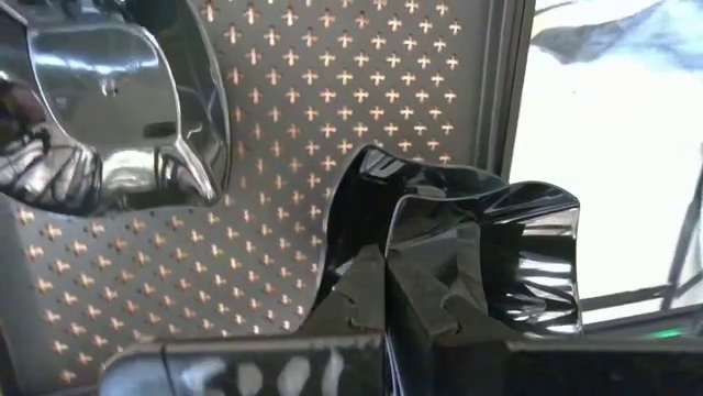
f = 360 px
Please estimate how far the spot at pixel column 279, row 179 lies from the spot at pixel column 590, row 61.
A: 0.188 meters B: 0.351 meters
A
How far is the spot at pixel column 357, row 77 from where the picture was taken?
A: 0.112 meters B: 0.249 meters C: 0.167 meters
C
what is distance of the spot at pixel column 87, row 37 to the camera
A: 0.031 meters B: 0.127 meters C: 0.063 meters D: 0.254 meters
B
